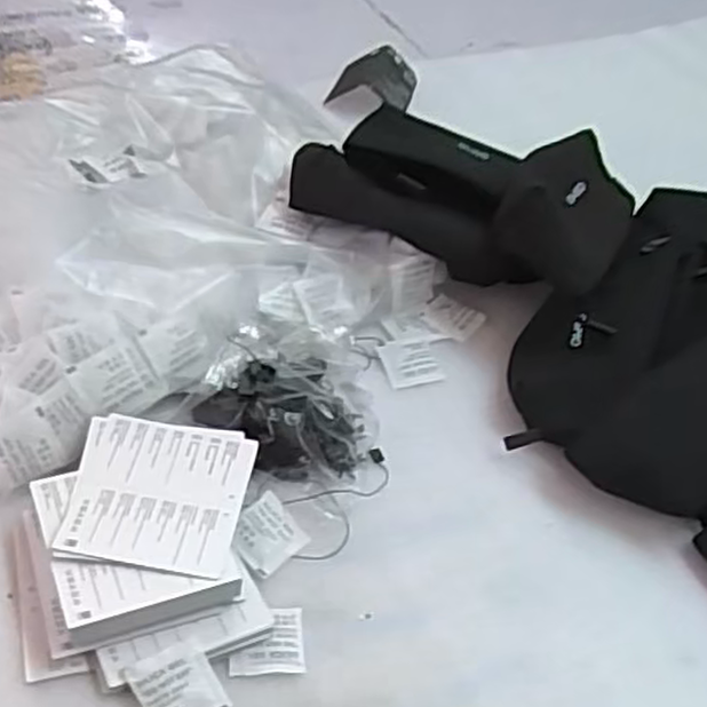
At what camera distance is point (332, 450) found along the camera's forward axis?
0.507m

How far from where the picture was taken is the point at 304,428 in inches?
20.08

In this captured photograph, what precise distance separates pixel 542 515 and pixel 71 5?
83.7 cm

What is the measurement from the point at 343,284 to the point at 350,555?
227 mm

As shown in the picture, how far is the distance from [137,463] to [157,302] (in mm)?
115

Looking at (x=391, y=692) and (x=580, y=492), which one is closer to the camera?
(x=391, y=692)

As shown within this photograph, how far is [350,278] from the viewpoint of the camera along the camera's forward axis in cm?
63.5

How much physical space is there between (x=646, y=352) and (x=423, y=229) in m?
0.189

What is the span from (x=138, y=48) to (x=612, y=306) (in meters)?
0.648

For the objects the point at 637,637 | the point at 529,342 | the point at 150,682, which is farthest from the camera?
the point at 529,342

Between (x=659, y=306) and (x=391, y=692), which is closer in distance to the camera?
(x=391, y=692)

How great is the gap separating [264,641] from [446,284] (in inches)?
13.40

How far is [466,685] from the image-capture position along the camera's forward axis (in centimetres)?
42.6

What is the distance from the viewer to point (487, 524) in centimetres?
51.1

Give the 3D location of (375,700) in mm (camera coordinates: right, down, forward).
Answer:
(12, 181, 414)

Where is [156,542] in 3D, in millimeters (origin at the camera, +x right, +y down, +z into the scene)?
(-106, 102, 433)

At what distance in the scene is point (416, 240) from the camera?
2.173 ft

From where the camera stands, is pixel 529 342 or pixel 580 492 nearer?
pixel 580 492

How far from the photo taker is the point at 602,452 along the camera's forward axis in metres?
0.538

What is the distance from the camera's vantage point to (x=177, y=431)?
0.493 m

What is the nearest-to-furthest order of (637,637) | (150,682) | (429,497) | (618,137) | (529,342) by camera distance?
(150,682)
(637,637)
(429,497)
(529,342)
(618,137)

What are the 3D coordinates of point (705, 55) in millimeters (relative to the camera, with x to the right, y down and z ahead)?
(427, -353, 1115)

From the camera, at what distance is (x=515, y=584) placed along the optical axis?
0.479 meters
